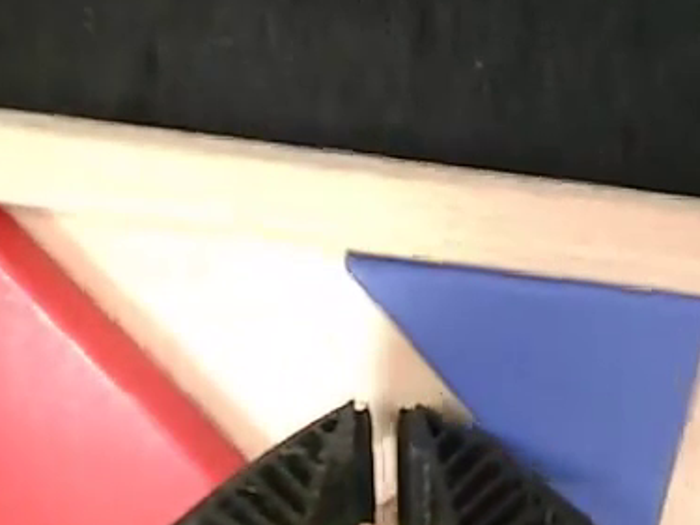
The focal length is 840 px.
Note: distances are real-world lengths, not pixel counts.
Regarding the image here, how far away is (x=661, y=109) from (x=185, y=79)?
6.3 centimetres

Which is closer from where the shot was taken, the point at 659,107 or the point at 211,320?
the point at 659,107

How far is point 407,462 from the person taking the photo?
12.0cm

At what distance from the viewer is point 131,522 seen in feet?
0.455

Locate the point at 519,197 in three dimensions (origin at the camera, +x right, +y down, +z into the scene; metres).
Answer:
(0.023, -0.009, 0.113)

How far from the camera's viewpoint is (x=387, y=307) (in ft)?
0.402

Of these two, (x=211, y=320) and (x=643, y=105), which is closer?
(x=643, y=105)

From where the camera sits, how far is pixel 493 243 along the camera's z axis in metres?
0.116

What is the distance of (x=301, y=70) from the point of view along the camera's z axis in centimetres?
11.6

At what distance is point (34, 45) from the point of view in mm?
123

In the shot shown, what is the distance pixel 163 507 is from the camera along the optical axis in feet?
0.448

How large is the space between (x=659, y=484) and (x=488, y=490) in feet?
0.107

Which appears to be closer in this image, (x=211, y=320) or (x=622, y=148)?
(x=622, y=148)

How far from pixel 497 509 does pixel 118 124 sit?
0.242ft

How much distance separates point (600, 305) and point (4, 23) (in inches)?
3.50

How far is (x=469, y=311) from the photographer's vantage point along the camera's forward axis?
0.120 m

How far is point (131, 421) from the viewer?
0.438 feet

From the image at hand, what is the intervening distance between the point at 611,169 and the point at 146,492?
0.285 ft

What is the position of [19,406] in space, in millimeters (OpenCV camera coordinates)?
(-50, 22, 137)

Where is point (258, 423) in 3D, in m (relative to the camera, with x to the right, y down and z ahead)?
(-0.014, 0.026, 0.135)

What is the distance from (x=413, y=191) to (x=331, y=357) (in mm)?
30
